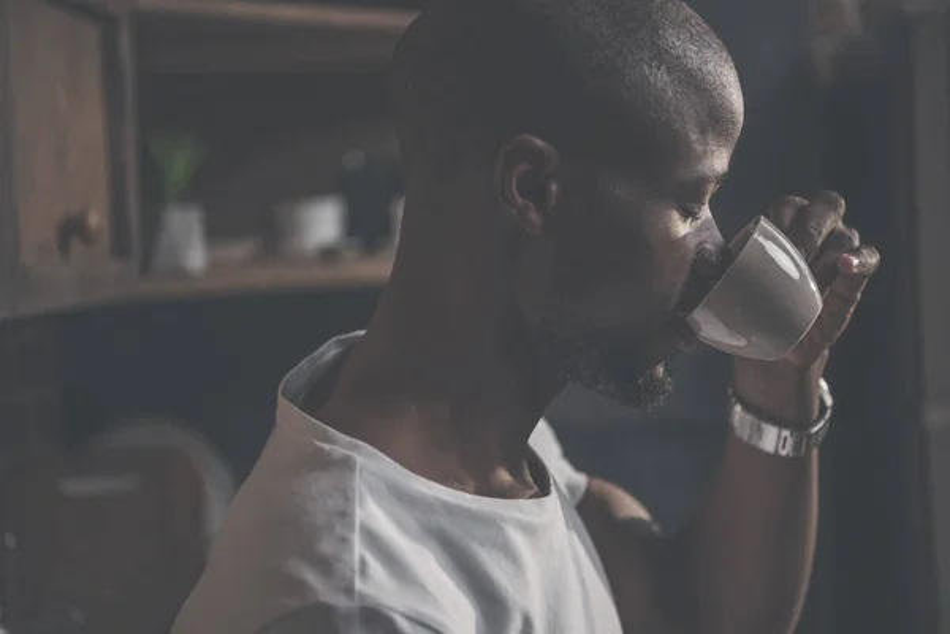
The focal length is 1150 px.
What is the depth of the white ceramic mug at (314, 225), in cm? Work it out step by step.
Edge pixels: (275, 225), (345, 225)
Real size ≈ 10.4 cm
Apparent size = 345 - 275 = 70 px
Distance = focal length × real size / apparent size = 1150 × 10.4 / 70 = 170.9 cm
